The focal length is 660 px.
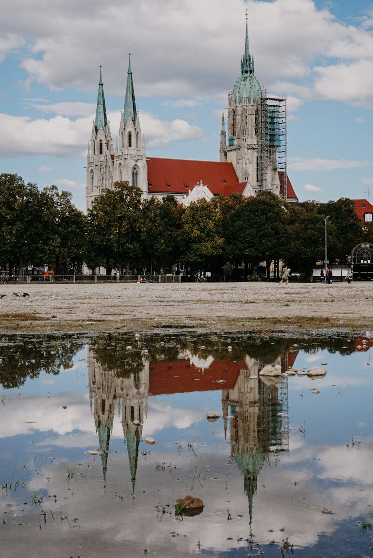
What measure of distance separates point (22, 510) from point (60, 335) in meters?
12.3

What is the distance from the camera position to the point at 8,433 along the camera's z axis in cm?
721

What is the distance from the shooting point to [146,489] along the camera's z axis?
540cm

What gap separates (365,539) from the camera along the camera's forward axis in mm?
4534

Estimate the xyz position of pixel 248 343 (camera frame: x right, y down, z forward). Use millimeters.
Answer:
(1401, 1444, 14952)

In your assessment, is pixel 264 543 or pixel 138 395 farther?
pixel 138 395

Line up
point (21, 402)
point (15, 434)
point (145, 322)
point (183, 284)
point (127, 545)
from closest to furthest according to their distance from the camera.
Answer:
point (127, 545), point (15, 434), point (21, 402), point (145, 322), point (183, 284)

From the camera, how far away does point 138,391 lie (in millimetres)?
9358

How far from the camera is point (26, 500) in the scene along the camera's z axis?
516cm

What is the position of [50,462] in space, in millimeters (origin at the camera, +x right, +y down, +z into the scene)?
(-1249, 1687, 6111)

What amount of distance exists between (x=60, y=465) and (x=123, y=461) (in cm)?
56

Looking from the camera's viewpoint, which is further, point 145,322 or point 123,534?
point 145,322

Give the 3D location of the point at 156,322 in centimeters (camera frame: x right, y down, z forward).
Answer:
(-93, 138, 2081)

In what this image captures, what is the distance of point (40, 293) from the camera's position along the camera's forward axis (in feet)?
145

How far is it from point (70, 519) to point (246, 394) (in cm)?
457

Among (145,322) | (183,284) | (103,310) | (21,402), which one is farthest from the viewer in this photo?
(183,284)

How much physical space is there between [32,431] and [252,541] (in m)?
3.53

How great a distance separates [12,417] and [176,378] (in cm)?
324

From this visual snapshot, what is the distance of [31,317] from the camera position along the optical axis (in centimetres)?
2275

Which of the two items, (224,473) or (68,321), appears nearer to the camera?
(224,473)

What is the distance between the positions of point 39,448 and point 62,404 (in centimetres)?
211

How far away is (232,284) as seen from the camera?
7194 centimetres

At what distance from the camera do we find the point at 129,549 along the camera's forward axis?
14.5 ft
